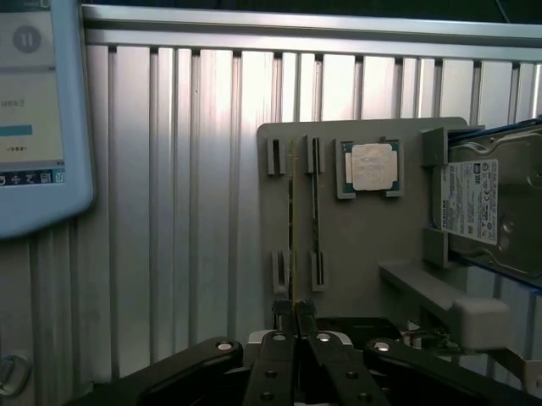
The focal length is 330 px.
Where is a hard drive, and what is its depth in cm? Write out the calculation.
Pixel: (491, 203)
Opposite edges: (487, 130), (487, 267)
Apparent size = 267 - 130 = 137 px
True size ≈ 10.4 cm
Depth = focal length × true size / apparent size = 330 × 10.4 / 137 = 25.1 cm
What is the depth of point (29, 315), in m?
0.33
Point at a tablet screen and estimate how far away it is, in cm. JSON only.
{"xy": [35, 110], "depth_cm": 28.9}
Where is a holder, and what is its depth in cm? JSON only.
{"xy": [356, 254], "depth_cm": 33.0}
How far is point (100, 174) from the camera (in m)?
0.32
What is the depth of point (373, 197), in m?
0.33
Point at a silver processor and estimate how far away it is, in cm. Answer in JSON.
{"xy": [371, 167], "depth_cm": 31.1}
